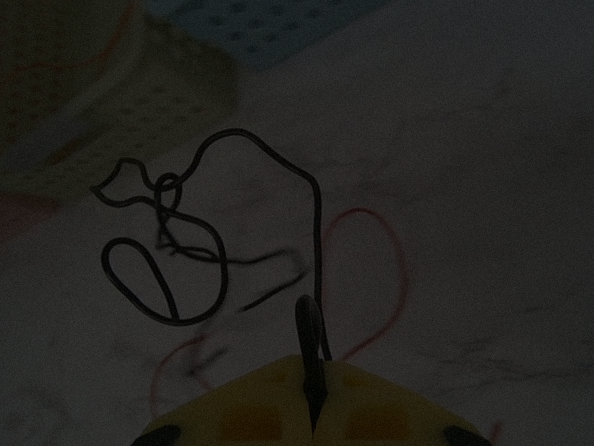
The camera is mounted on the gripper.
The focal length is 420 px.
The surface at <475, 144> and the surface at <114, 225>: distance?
Roughly 27.5 cm.

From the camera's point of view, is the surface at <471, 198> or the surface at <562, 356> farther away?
I'd go with the surface at <471, 198>.

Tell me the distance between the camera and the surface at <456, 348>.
The depth is 17.9 cm.

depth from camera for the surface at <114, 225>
Roughly 33.9 cm from the viewpoint.

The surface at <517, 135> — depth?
Its depth is about 18.3 cm.

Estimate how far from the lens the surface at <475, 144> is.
It's roughly 19.2 cm from the lens.

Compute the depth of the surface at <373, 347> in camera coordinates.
I'd say 20.0 cm.

